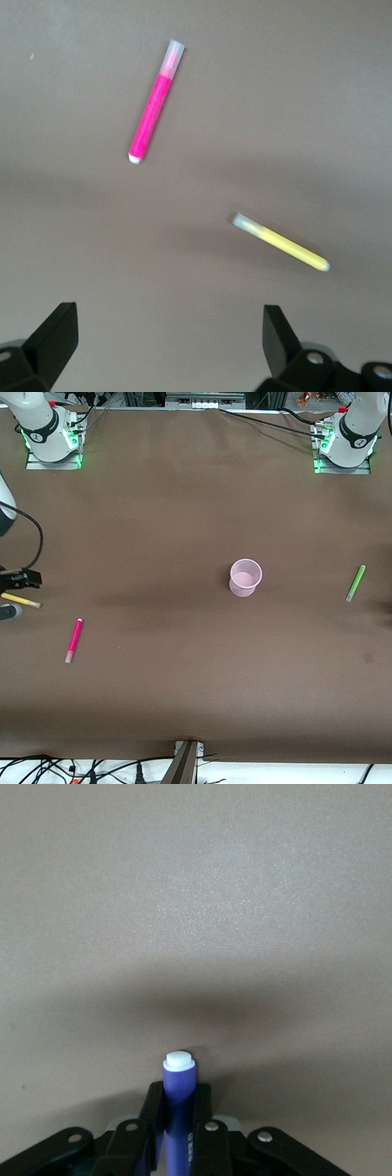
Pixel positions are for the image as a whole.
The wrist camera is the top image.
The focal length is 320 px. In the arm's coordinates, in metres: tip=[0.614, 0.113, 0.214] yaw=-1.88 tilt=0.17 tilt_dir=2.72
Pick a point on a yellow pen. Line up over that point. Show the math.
Yellow pen: at (281, 244)
Spot straight below the gripper: (187, 195)
Offset right in the image ≈ 0.116 m
Offset up in the image ≈ -0.062 m
Image right, in the arm's axes = (cos(yaw), sin(yaw)) = (cos(-1.88), sin(-1.88)) = (-0.304, -0.953)
Image up, in the arm's axes = (-sin(yaw), cos(yaw)) = (0.953, -0.304)
Move = offset right * image right + offset up * image up = 0.116 * (-0.304, -0.953) + (-0.062) * (0.953, -0.304) = (-0.094, -0.092) m
Target = tip + move = (0.614, 0.113) + (-0.094, -0.092) = (0.520, 0.021) m
Length of the move = sqrt((-0.094)^2 + (-0.092)^2) = 0.132 m
Lined up before the move (within 0.02 m)? 0.132 >= 0.02, so no
